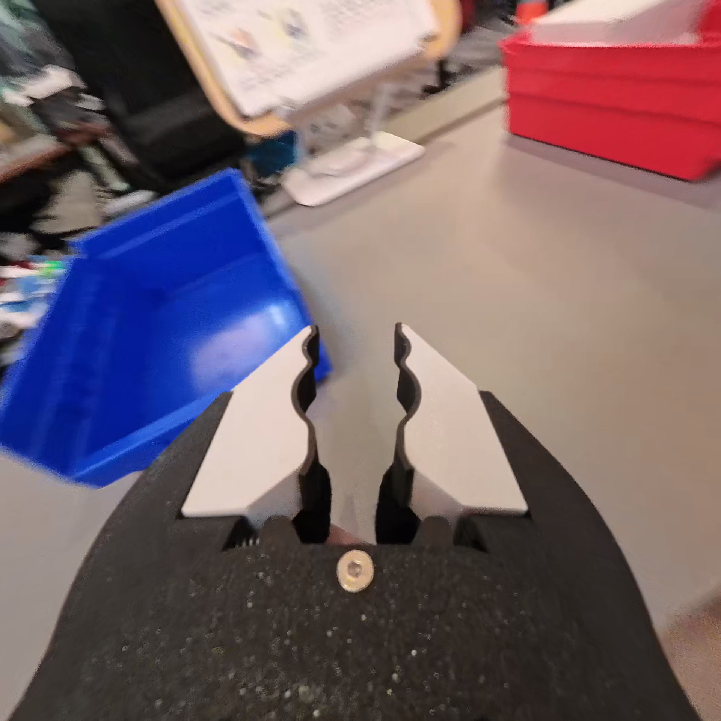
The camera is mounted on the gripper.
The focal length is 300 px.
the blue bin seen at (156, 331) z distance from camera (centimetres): 38.5
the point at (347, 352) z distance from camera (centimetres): 28.6
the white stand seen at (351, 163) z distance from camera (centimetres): 52.4
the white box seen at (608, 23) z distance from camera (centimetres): 32.1
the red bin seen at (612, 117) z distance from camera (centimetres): 33.0
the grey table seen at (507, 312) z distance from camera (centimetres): 26.7
